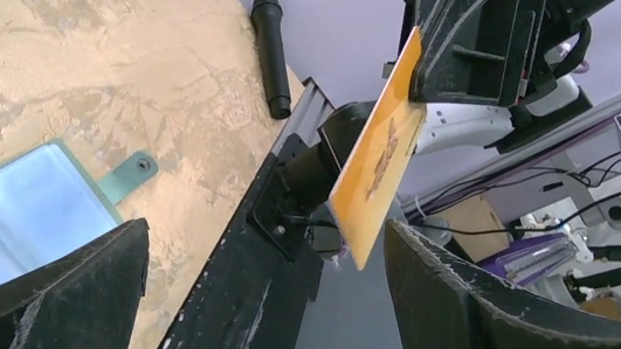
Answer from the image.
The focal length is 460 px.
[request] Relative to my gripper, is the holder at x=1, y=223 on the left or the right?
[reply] Left for the holder at x=1, y=223.
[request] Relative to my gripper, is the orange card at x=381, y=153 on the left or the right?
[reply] Right for the orange card at x=381, y=153.
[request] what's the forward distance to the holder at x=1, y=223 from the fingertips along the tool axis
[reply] The holder at x=1, y=223: 6.2 centimeters.
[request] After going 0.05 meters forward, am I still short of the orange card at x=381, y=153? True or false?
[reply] false
